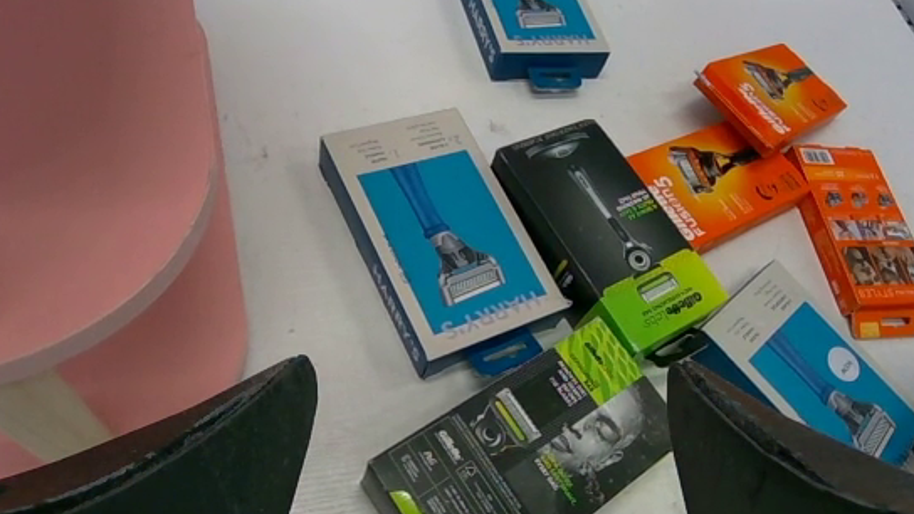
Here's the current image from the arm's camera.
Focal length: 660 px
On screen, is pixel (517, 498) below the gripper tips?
Yes.
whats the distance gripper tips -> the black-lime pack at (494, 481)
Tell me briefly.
The gap from the gripper tips to the black-lime pack at (494, 481) is around 0.243 m.
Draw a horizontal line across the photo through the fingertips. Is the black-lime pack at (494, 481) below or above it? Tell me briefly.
The black-lime pack at (494, 481) appears below the fingertips in the photo.
